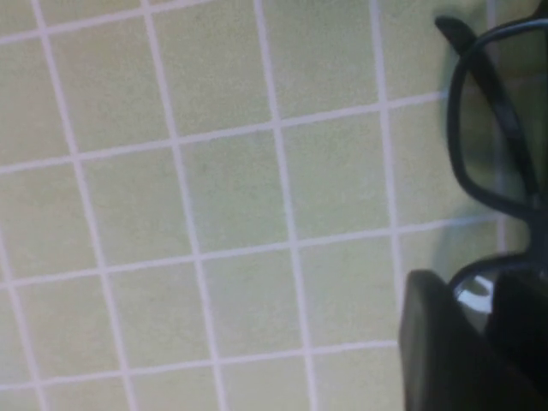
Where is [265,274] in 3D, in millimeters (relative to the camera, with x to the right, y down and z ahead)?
(-3, 26, 229)

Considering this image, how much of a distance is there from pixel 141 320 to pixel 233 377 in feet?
0.162

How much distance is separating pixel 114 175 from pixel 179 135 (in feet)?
0.111

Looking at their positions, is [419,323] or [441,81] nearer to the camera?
[419,323]

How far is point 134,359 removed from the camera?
24.1 centimetres

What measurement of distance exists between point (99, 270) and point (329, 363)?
111 mm

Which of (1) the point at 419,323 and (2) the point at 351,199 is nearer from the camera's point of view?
(1) the point at 419,323

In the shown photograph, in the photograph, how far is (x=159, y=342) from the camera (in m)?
0.238

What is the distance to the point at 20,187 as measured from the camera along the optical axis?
22.6 centimetres

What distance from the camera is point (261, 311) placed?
0.763ft

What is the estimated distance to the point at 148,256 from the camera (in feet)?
0.756

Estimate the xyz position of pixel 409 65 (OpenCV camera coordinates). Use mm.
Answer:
(54, -60, 206)

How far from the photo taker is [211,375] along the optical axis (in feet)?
0.789

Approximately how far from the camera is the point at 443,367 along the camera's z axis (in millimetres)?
79

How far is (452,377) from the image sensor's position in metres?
0.076

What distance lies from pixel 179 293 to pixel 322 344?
68mm

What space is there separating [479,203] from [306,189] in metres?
0.072

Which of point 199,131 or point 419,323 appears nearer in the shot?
point 419,323

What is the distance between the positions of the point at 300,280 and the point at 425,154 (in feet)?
0.246

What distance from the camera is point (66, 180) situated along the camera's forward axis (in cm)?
22.4

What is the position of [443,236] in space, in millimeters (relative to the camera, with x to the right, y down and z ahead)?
(72, 9, 221)
